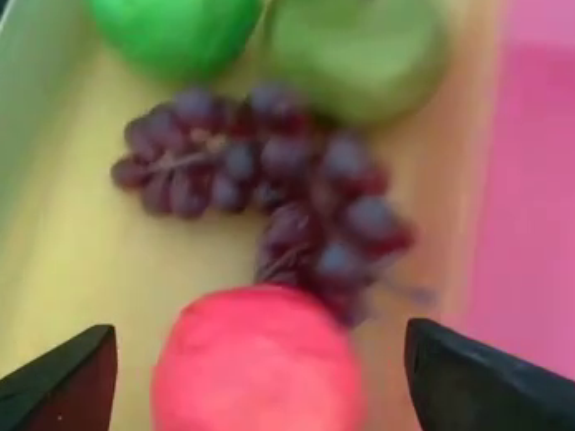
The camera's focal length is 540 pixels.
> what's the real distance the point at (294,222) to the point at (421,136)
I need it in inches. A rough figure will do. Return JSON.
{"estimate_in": 3}
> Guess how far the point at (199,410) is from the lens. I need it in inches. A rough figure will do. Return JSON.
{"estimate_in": 6}
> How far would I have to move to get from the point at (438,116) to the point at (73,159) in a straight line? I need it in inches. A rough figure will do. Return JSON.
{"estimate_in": 6}
